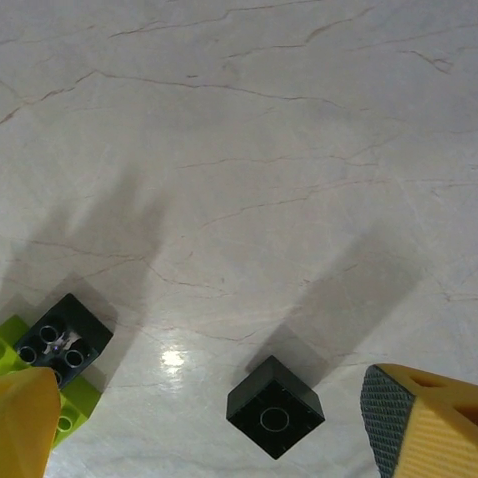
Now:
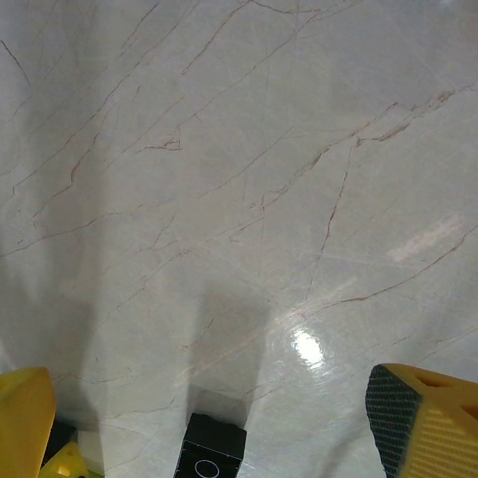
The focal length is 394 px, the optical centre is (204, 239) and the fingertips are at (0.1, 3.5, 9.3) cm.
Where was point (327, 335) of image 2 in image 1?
[457, 328]
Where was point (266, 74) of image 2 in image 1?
out of view
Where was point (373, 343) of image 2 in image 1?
out of view
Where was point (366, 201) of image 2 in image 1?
out of view
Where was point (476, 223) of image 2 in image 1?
out of view
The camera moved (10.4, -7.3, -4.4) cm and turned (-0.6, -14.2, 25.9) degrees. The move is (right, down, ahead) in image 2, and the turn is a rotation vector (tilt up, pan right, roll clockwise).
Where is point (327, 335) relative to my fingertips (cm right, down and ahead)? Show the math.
Match in image 1: (457, 328)
Lens distortion: small
With the camera's turn undone = (457, 328) rotated by (0.6, 14.2, -25.9) degrees = (640, 171)
Disparity in x = 640 - 327 = 313 px
Pixels from centre = 640 - 204 = 436 px
Depth = (focal length * move right - pixels from centre * move ahead) / disparity = (394 * 10.4 - 436 * (-4.4)) / 313 = (4097.6 - (-1918.4)) / 313 = 6016 / 313 = 19.2 cm
Right of the camera = (x - centre x) * depth / focal length = (327 - 204) * 19.2 / 394 = 6.0 cm
Down from the camera = (y - centre y) * depth / focal length = (335 - 239) * 19.2 / 394 = 4.7 cm
Offset = (right, down, depth) - fingertips = (6.0, 4.7, 19.2) - (0.1, 3.5, 9.3) = (5.9, 1.2, 9.9) cm
Between the fingers? no
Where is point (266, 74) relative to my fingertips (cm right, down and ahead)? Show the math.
Match in image 1: out of view, so can't triangulate
Estimated depth ~ 15.9 cm
Right of the camera = (x - centre x) * depth / focal length = (266 - 204) * 15.9 / 394 = 2.5 cm
Down from the camera = (y - centre y) * depth / focal length = (74 - 239) * 15.9 / 394 = -6.7 cm
Offset = (right, down, depth) - fingertips = (2.5, -6.7, 15.9) - (0.1, 3.5, 9.3) = (2.4, -10.2, 6.6) cm
Between the fingers? no
